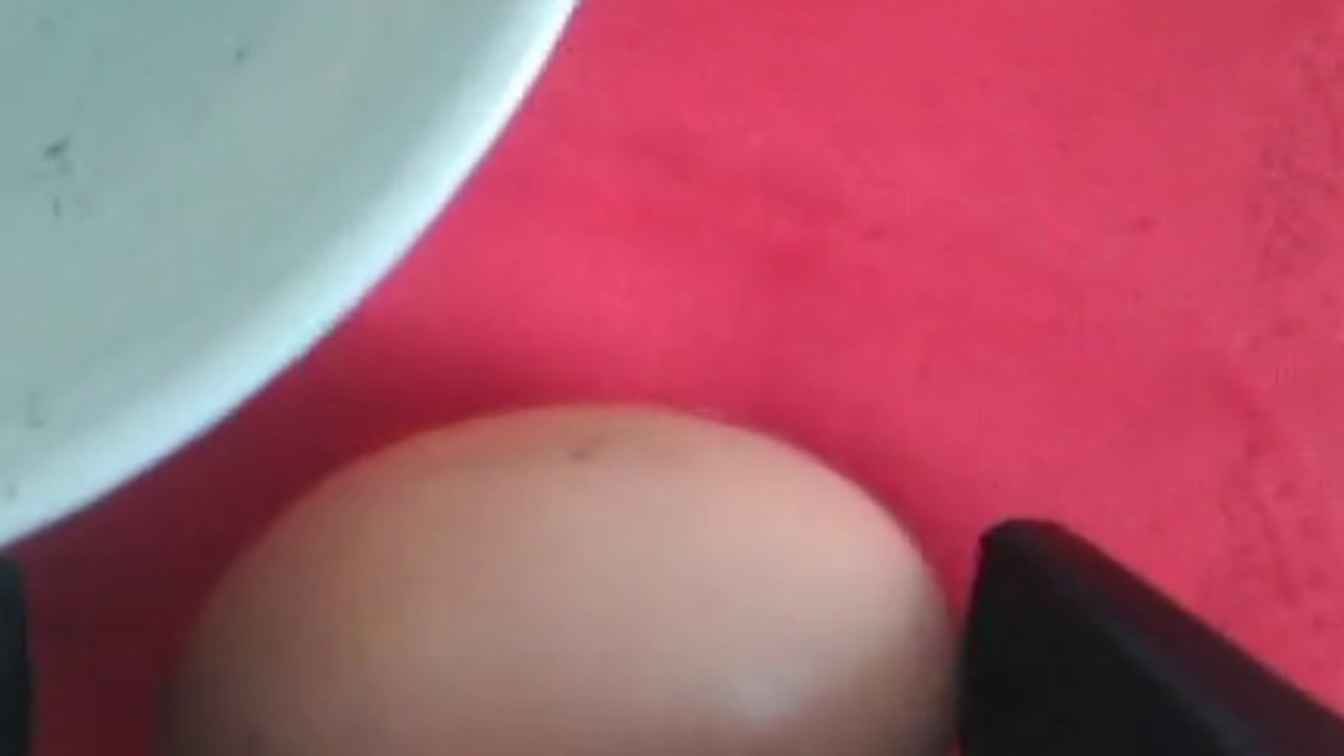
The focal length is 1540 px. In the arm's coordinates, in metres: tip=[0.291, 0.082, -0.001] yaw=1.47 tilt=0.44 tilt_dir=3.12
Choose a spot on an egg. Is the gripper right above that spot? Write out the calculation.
Egg: at (561, 713)
Where the gripper would land: (511, 634)
Error right in the image ~ 0.003 m
Error up in the image ~ -0.001 m
Image right, in the arm's axes = (cos(yaw), sin(yaw)) = (cos(1.47), sin(1.47)) = (0.101, 0.995)
Image up, in the arm's axes = (-sin(yaw), cos(yaw)) = (-0.995, 0.101)
Move = error right * image right + error up * image up = 0.003 * (0.101, 0.995) + (-0.001) * (-0.995, 0.101) = (0.001, 0.003) m
New position = tip + move = (0.291, 0.082) + (0.001, 0.003) = (0.292, 0.085) m
Distance to move = sqrt(0.001**2 + 0.003**2) = 0.003 m
Lined up (within 0.02 m)? 0.003 < 0.02, so yes
